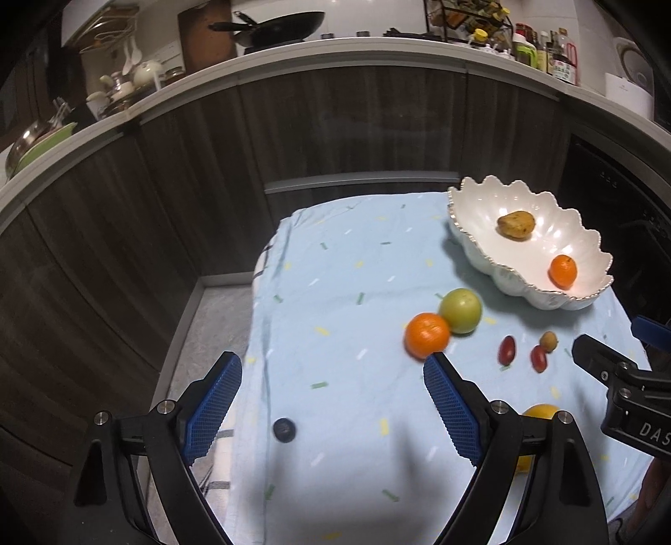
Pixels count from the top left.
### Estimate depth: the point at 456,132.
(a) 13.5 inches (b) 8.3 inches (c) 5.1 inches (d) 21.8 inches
(d)

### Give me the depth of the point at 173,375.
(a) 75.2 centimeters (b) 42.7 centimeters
(a)

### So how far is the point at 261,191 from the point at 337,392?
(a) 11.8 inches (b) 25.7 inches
(b)

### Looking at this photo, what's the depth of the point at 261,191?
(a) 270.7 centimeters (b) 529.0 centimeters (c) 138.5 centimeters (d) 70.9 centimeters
(d)

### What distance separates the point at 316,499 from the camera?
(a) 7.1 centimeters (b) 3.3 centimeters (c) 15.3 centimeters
(c)

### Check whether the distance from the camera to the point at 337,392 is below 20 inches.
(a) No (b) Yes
(b)

